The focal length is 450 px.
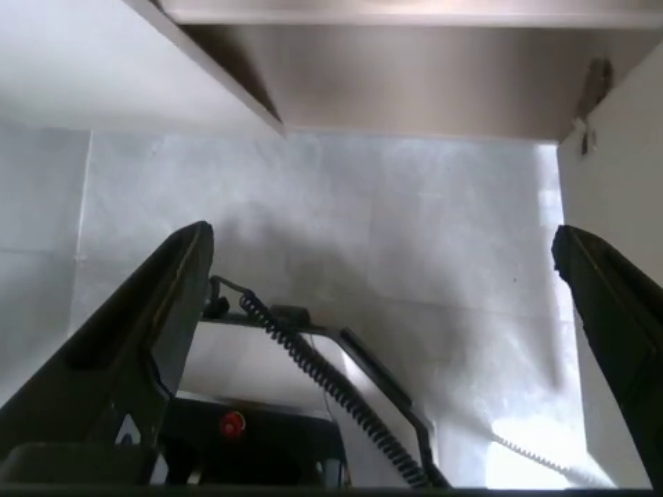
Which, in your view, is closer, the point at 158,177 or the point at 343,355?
the point at 343,355

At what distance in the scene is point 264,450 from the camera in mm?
554

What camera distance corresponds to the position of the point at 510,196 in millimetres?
669

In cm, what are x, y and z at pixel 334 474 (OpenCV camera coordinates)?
(0.5, 27.2, 54.1)

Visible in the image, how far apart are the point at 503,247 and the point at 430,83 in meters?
0.265

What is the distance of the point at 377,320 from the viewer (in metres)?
0.716

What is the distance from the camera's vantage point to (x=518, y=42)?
0.552 metres

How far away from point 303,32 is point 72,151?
481 mm

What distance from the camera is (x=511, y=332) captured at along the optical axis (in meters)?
0.663

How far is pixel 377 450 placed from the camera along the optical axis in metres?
0.522

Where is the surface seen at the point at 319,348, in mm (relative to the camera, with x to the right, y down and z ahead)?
(-13, 120, 540)

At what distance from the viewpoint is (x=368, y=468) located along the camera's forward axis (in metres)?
0.528

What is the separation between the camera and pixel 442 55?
58.1 cm

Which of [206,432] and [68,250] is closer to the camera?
[206,432]

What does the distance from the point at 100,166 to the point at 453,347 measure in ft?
2.301

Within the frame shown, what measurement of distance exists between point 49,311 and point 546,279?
838 mm

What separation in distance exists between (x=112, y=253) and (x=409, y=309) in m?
0.542

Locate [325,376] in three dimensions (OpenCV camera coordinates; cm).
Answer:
(-0.6, 14.6, 51.5)

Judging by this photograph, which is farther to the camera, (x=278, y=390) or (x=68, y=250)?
(x=68, y=250)

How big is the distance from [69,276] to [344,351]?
0.583m

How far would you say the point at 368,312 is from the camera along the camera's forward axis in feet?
2.362
